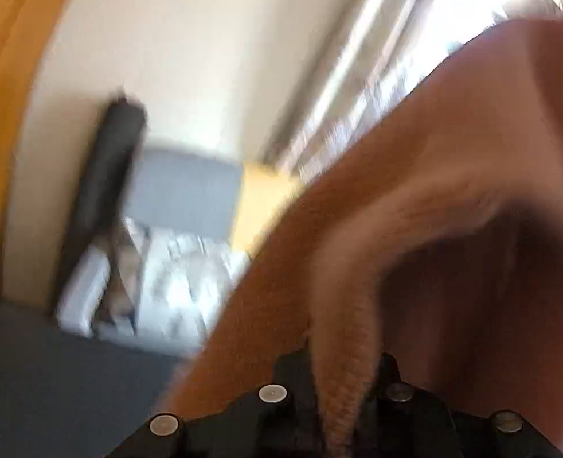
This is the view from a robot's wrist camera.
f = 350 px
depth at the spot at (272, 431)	7.2 cm
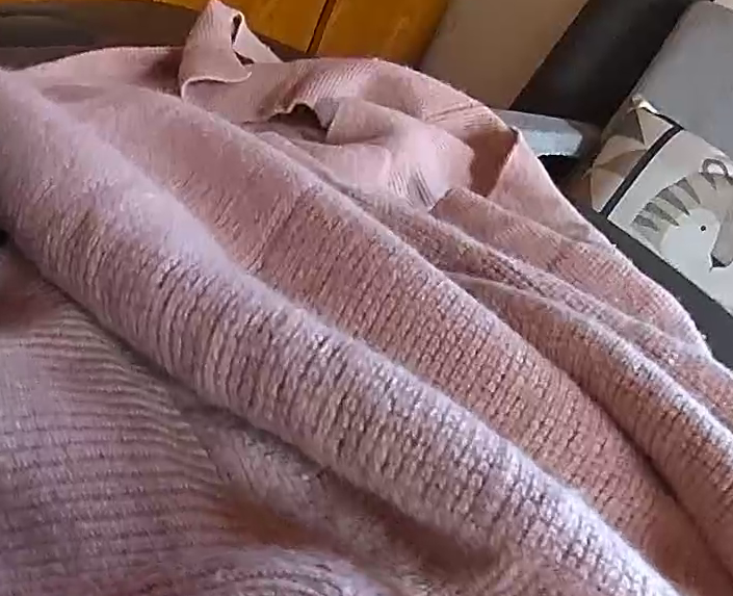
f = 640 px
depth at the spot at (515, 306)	20.8 cm
